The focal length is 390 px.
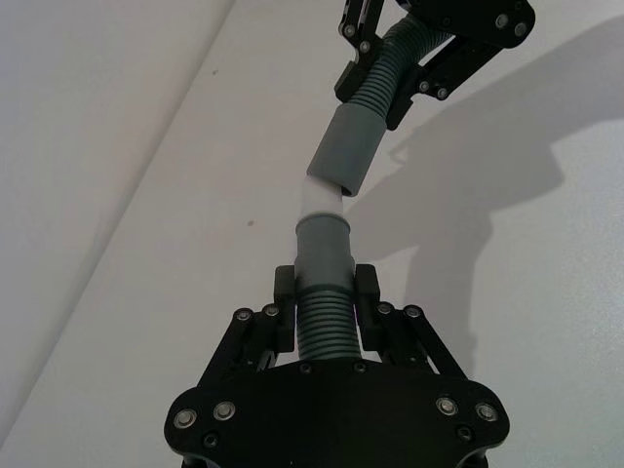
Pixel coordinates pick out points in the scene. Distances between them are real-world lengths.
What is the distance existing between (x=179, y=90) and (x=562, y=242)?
52.2cm

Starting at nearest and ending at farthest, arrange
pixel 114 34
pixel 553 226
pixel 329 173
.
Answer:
pixel 329 173
pixel 553 226
pixel 114 34

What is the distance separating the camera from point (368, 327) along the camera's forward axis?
5.78 inches

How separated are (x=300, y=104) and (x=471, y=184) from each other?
230 millimetres

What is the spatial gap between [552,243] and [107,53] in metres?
0.502

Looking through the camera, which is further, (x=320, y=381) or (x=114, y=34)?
(x=114, y=34)

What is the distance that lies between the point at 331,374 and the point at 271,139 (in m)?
0.358

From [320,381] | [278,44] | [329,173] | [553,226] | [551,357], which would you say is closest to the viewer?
[320,381]

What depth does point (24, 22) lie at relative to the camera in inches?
14.11

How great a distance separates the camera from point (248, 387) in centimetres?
10.6

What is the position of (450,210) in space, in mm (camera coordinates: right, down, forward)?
(115, -21, 315)

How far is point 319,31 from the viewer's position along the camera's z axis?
0.557 m

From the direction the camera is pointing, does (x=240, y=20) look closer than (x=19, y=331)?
No

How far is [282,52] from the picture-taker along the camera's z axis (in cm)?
55.5

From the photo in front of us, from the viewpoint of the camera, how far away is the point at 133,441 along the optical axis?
0.890 ft

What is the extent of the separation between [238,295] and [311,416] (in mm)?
229

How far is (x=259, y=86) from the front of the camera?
509mm

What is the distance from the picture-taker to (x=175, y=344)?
30.6cm

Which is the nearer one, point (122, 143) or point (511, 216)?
point (511, 216)

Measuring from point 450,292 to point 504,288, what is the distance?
0.036m

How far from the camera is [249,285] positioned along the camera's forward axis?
32.2 centimetres

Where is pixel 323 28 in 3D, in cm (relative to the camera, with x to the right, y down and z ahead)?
(1.8, -30.3, 56.0)

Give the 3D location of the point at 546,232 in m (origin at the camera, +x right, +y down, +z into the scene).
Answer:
(0.175, -0.002, 0.284)
